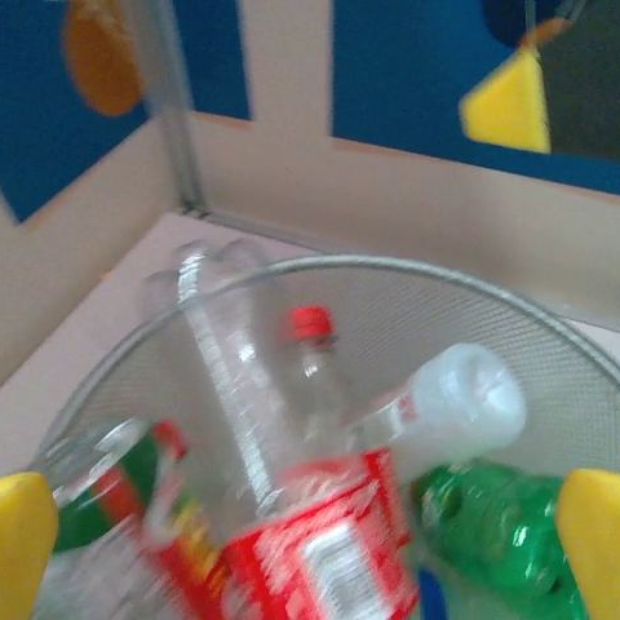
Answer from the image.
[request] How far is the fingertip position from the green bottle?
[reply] Close to 17.7 cm.
